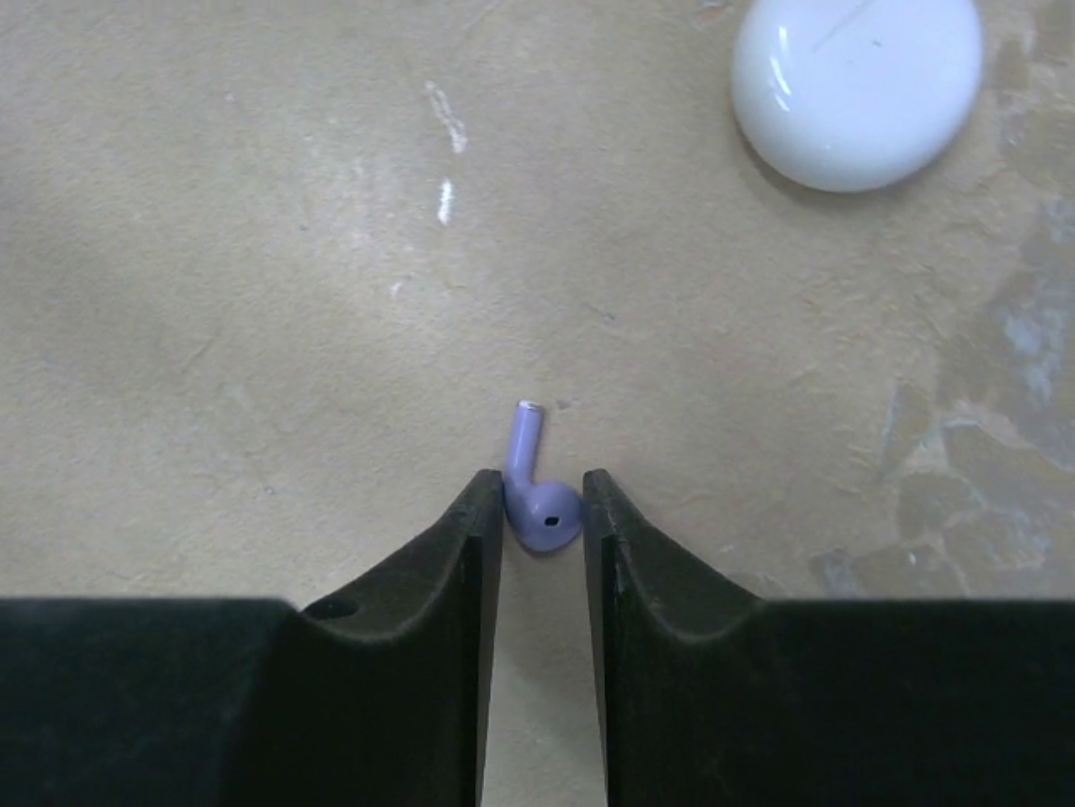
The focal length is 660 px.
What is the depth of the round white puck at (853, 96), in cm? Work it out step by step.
True span ≈ 4.8 cm
Opposite edges: (731, 96), (976, 96)
Span in pixels = 976 − 731 = 245 px
Depth = focal length × true span ÷ span in pixels = 660 × 4.8 ÷ 245 = 12.9 cm
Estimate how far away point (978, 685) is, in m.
0.03
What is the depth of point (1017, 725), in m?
0.03
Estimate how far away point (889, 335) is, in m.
0.15
